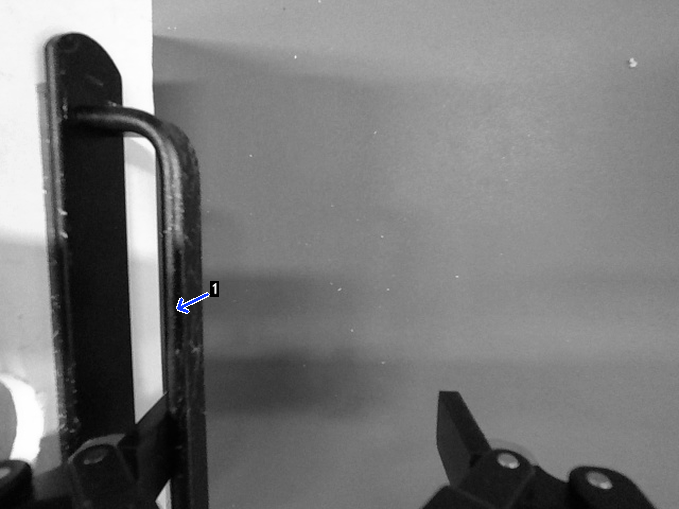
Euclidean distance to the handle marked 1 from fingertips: 0.08 meters
